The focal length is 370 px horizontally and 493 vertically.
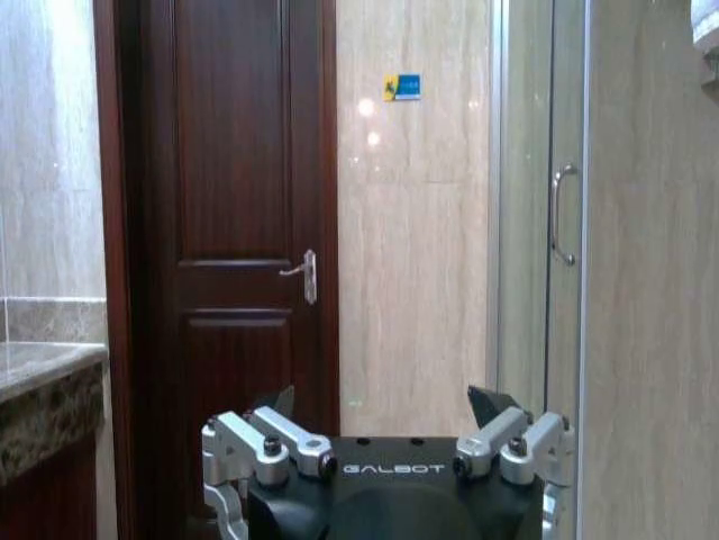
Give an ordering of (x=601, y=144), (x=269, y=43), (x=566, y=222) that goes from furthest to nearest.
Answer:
(x=269, y=43), (x=601, y=144), (x=566, y=222)

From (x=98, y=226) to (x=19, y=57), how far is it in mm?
504

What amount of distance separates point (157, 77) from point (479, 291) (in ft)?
4.222

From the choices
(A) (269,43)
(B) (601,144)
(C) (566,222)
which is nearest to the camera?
(C) (566,222)

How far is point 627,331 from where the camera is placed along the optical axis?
3.979 ft

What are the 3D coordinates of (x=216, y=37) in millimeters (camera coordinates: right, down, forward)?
(-538, -642, 1326)

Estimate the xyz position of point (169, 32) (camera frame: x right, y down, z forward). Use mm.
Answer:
(-714, -661, 1334)

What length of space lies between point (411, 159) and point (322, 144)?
29.6 centimetres

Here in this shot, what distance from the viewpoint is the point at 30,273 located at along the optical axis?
50.86 inches

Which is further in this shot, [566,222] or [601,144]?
[601,144]

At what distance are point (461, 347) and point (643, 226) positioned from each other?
657 millimetres

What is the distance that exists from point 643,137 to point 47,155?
2013 millimetres

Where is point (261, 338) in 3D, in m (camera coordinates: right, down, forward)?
(-0.387, 0.178, 1.373)

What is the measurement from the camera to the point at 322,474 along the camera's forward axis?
127mm

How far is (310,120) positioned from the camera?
132.0 cm

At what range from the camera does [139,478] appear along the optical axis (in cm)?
135.8

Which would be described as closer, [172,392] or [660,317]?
[660,317]

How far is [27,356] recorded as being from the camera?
3.792 feet

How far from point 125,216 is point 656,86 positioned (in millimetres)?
1798

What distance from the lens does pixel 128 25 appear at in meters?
1.285

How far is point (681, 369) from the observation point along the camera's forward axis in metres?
1.213

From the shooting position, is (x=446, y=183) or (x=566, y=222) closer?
(x=566, y=222)

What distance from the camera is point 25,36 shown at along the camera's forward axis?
49.89 inches
